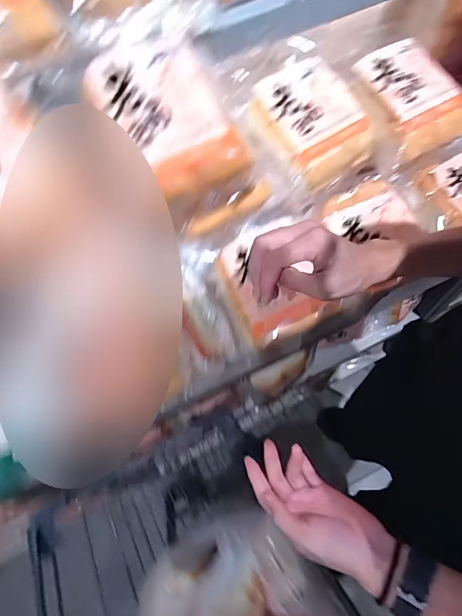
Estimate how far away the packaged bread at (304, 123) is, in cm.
59.7
